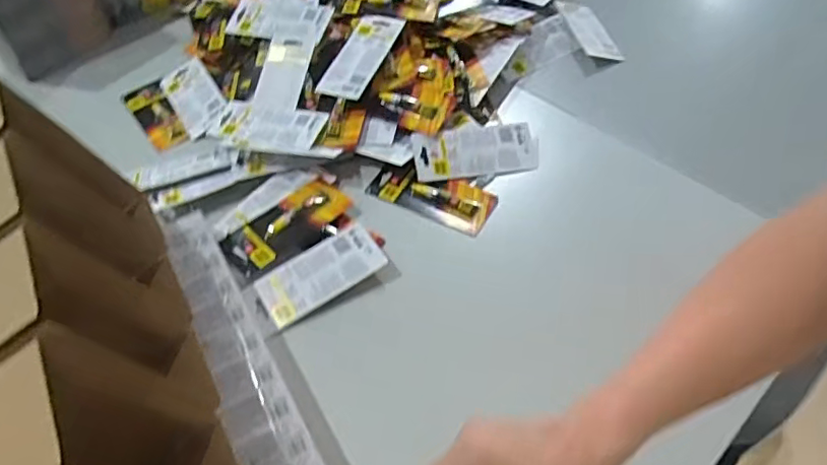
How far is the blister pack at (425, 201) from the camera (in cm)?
74.5
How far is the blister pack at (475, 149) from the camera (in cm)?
77.2
